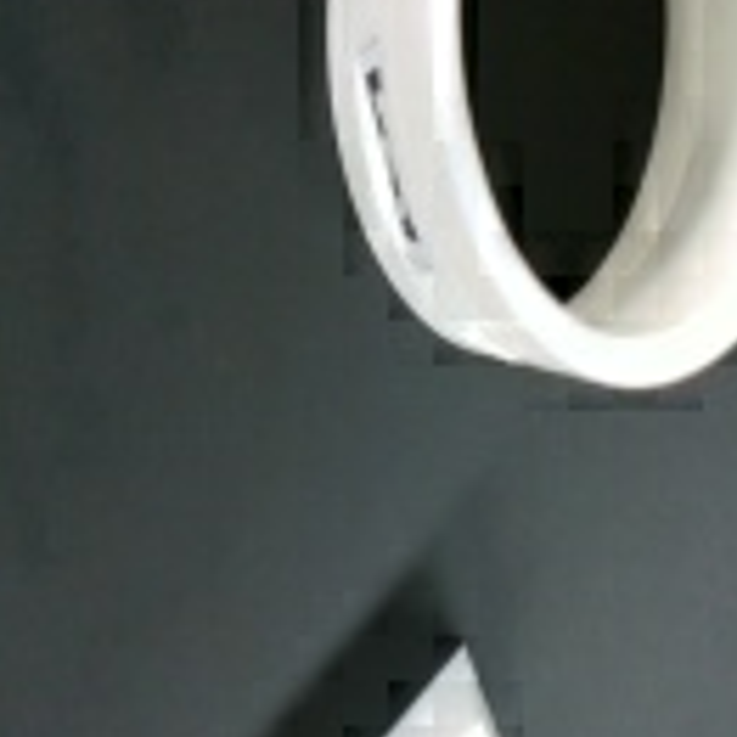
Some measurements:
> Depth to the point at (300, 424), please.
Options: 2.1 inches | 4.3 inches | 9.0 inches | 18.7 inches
9.0 inches
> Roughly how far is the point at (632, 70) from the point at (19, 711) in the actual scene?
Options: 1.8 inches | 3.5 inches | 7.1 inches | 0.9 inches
7.1 inches
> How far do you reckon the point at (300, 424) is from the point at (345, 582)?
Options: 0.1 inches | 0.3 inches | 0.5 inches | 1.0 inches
1.0 inches
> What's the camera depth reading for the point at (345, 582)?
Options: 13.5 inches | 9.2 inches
9.2 inches
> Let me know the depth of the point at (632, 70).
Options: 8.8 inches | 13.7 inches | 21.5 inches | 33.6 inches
8.8 inches
